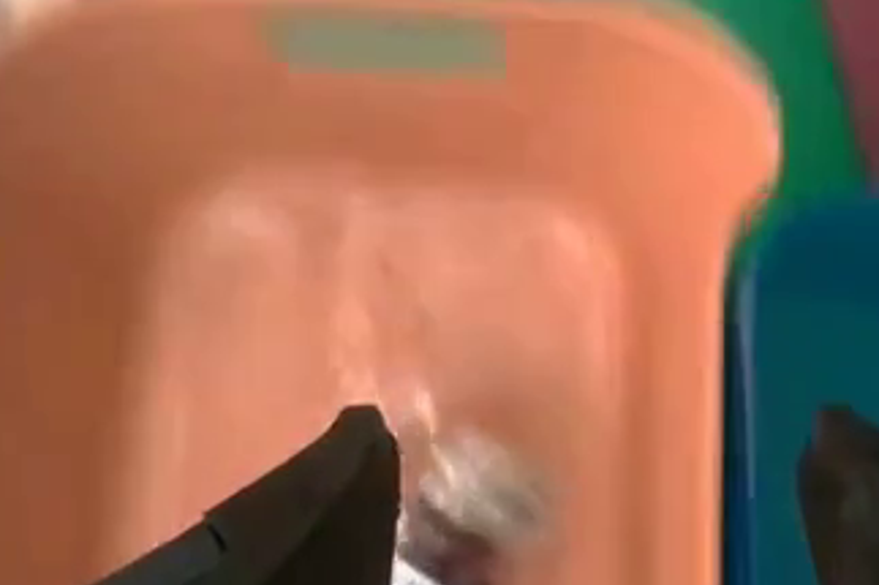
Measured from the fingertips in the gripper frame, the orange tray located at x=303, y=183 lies 6.5 cm left, 0.6 cm up and 12.9 cm forward.
